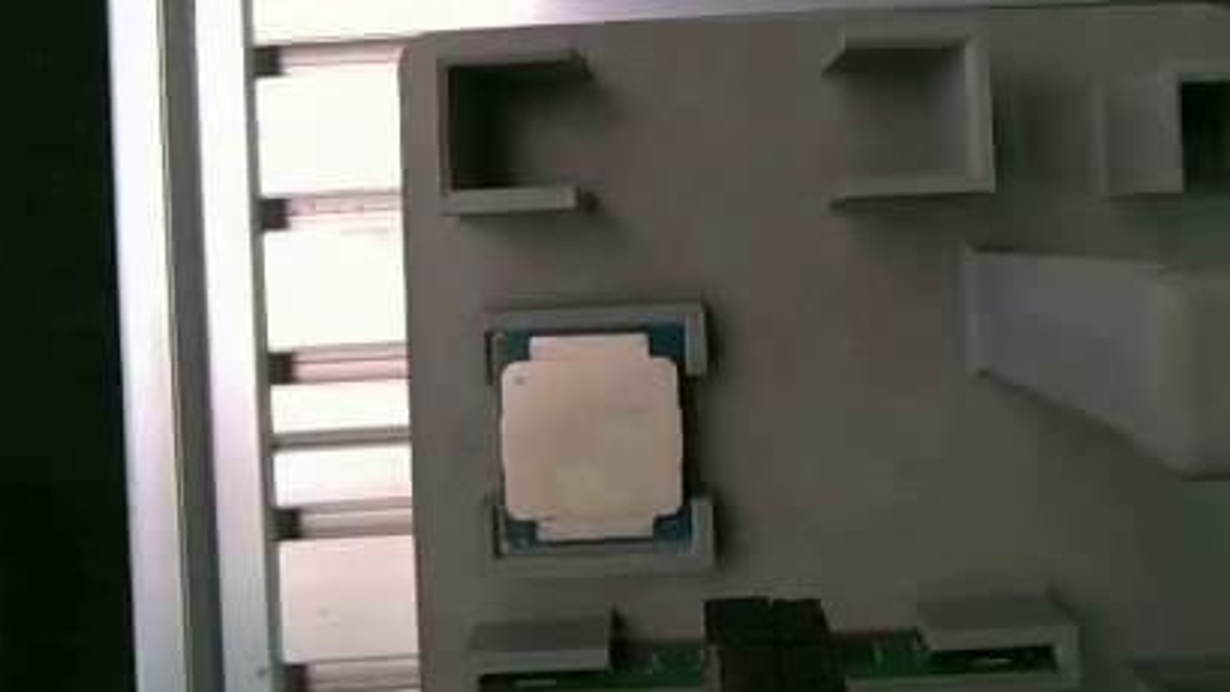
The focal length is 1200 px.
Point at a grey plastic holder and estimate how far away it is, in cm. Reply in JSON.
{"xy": [1219, 365], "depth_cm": 16.5}
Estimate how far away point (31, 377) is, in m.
1.122
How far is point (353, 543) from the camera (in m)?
0.306
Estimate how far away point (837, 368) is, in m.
0.304
